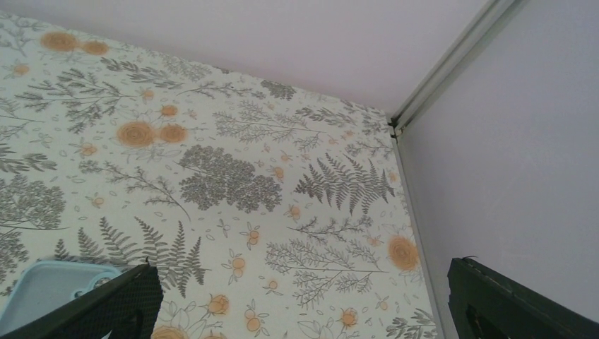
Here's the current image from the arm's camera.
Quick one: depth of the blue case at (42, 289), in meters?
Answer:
0.252 m.
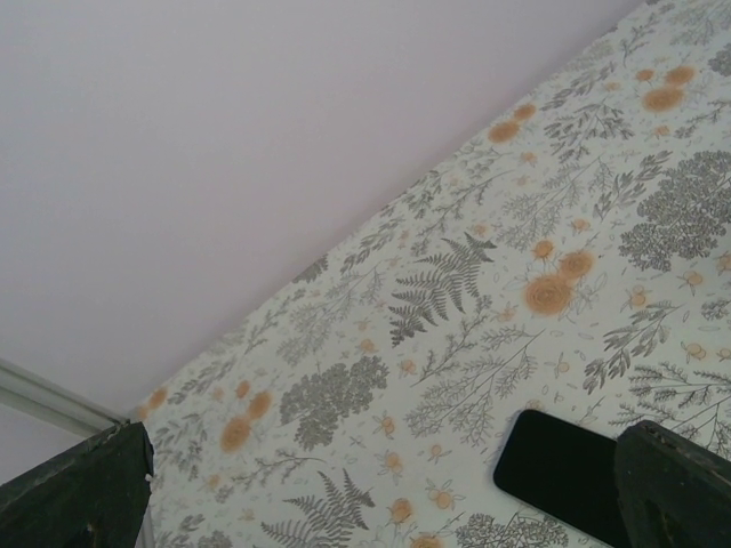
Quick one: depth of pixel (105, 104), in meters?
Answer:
0.463 m.
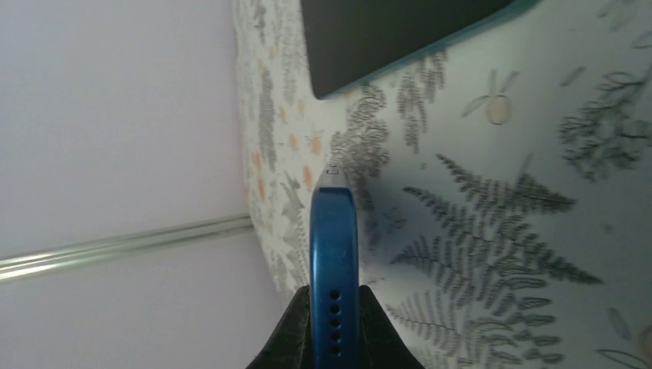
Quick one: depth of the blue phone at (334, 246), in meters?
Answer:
0.070 m.
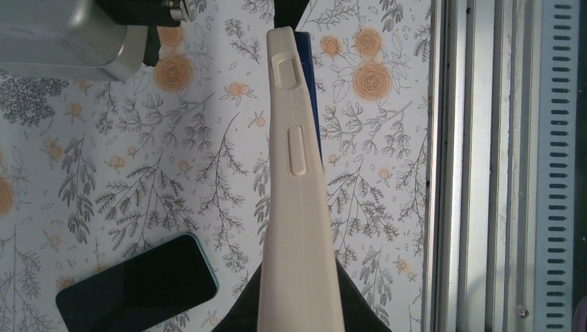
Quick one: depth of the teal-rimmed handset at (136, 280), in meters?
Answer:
0.291 m.
